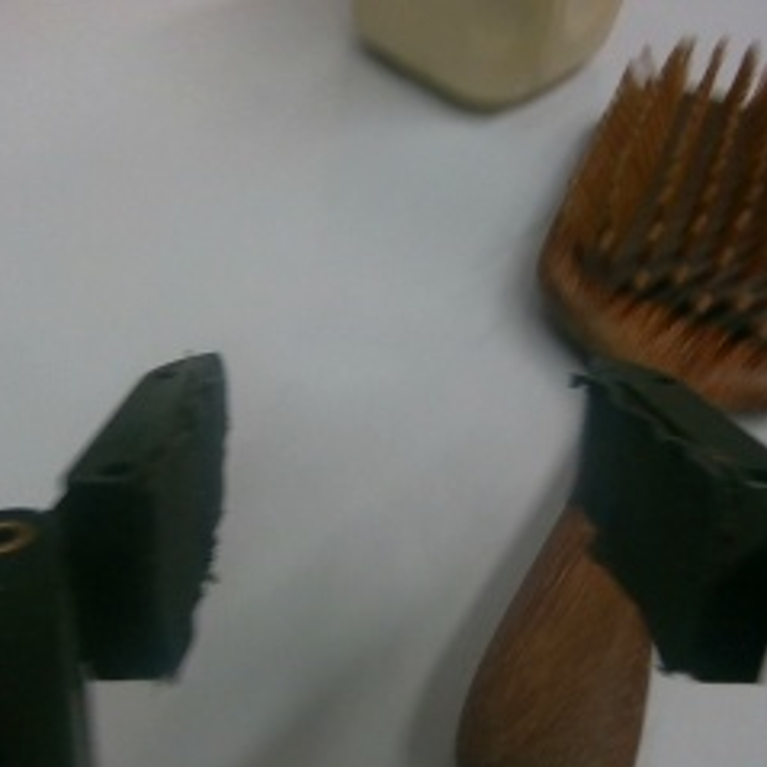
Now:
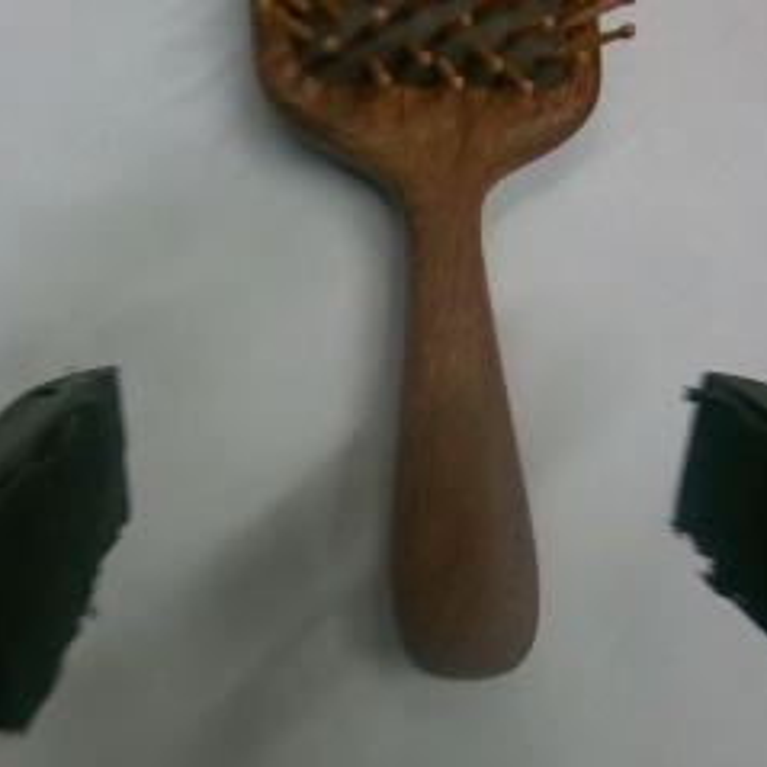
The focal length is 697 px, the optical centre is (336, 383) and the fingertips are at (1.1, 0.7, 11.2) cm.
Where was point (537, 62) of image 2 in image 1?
out of view
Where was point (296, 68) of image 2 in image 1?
[571, 262]
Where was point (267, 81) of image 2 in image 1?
[544, 266]
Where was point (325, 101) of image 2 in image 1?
[586, 291]
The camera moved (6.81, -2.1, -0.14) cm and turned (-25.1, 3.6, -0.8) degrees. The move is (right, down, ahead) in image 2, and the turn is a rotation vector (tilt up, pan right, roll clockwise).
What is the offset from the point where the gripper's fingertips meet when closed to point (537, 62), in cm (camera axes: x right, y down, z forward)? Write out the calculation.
Match in image 1: out of view, so can't triangulate
Depth ≈ 15.2 cm
Right of the camera = (x − centre x) × depth ÷ focal length = (537 − 336) × 15.2 ÷ 697 = 4.4 cm
Down from the camera = (y − centre y) × depth ÷ focal length = (62 − 383) × 15.2 ÷ 697 = -7.0 cm
Offset = (right, down, depth) − fingertips = (4.4, -7.0, 15.2) − (1.1, 0.7, 11.2) = (3.3, -7.7, 4.0) cm
If I closed now, would that point be between the fingertips? no
